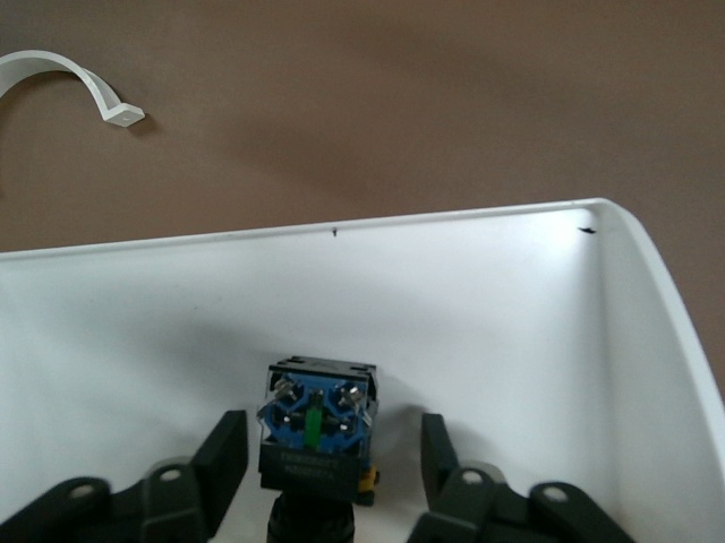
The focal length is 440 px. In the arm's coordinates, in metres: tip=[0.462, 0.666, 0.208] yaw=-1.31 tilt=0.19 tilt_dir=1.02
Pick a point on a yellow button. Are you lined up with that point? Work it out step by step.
Yellow button: pixel (316, 436)
Where the gripper would land: (336, 432)
Gap right in the image ~ -0.002 m
Gap up in the image ~ 0.008 m
Image right, in the arm's axes = (cos(yaw), sin(yaw)) = (cos(-1.31), sin(-1.31)) = (0.258, -0.966)
Image up, in the arm's axes = (-sin(yaw), cos(yaw)) = (0.966, 0.258)
Move = gap right * image right + gap up * image up = -0.002 * (0.258, -0.966) + 0.008 * (0.966, 0.258) = (0.007, 0.004) m
New position = tip + move = (0.462, 0.666) + (0.007, 0.004) = (0.469, 0.670) m
Distance to move = sqrt(0.007**2 + 0.004**2) = 0.008 m
Lined up (within 0.02 m)? 0.008 < 0.02, so yes
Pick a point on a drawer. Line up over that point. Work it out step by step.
Drawer: pixel (476, 294)
Where the gripper would land: (336, 432)
Gap right in the image ~ 0.053 m
Gap up in the image ~ 0.051 m
Image right, in the arm's axes = (cos(yaw), sin(yaw)) = (cos(-1.31), sin(-1.31)) = (0.258, -0.966)
Image up, in the arm's axes = (-sin(yaw), cos(yaw)) = (0.966, 0.258)
Move = gap right * image right + gap up * image up = 0.053 * (0.258, -0.966) + 0.051 * (0.966, 0.258) = (0.063, -0.038) m
New position = tip + move = (0.462, 0.666) + (0.063, -0.038) = (0.525, 0.628) m
Distance to move = sqrt(0.063**2 + (-0.038)**2) = 0.074 m
Lined up before the move (within 0.02 m)? 0.074 >= 0.02, so no
